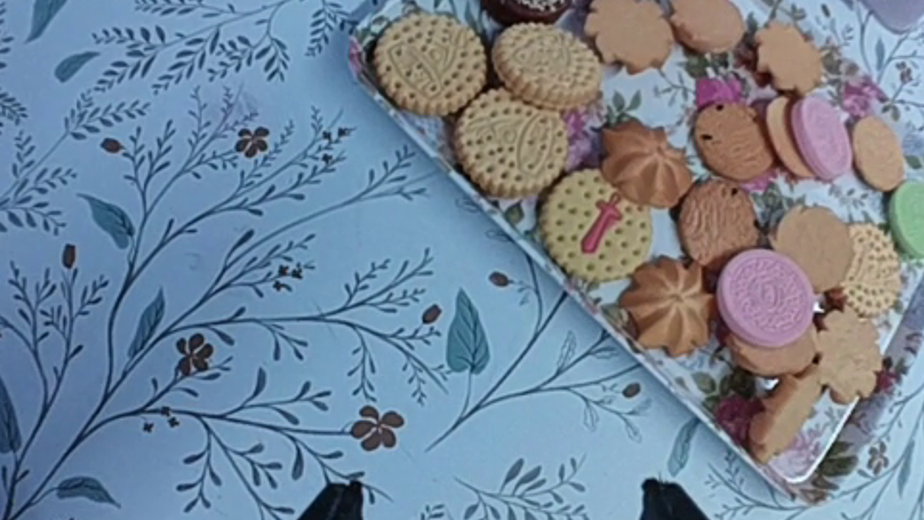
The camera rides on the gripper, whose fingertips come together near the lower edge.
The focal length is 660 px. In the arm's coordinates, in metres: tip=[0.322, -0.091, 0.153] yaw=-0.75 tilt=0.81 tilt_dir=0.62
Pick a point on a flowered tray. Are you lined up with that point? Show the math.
Flowered tray: pixel (719, 392)
Going straight down, the gripper lands at: (423, 452)
Error right in the image ≈ 0.125 m
Error up in the image ≈ 0.022 m
Image right, in the arm's axes = (cos(yaw), sin(yaw)) = (cos(-0.75), sin(-0.75)) = (0.732, -0.682)
Image up, in the arm's axes = (-sin(yaw), cos(yaw)) = (0.682, 0.732)
Move = error right * image right + error up * image up = 0.125 * (0.732, -0.682) + 0.022 * (0.682, 0.732) = (0.107, -0.069) m
Target = tip + move = (0.322, -0.091) + (0.107, -0.069) = (0.429, -0.160) m
Length of the move = sqrt(0.107^2 + (-0.069)^2) = 0.127 m
Lined up (within 0.02 m)? 0.127 >= 0.02, so no
